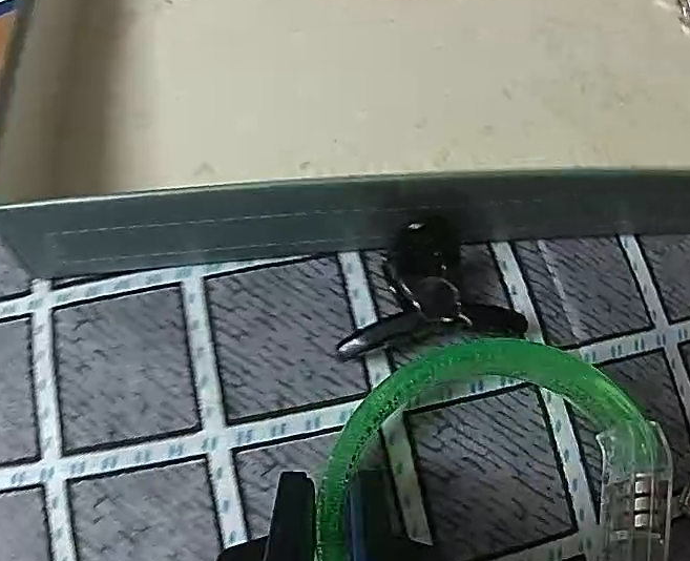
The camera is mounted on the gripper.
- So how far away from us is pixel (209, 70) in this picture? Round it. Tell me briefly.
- Approximately 7 in.
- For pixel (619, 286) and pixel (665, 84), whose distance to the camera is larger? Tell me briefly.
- pixel (665, 84)
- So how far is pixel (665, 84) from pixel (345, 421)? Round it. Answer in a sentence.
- The distance is about 6 in.
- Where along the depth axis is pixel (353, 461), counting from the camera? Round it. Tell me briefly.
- About 5 in from the camera.
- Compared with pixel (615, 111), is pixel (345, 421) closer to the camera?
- Yes.
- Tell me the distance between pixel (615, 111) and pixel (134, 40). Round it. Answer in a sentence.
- That's roughly 6 in.
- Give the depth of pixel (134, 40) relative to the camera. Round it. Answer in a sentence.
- It's roughly 7 in from the lens.
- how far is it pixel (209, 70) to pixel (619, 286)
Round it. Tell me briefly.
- About 5 in.
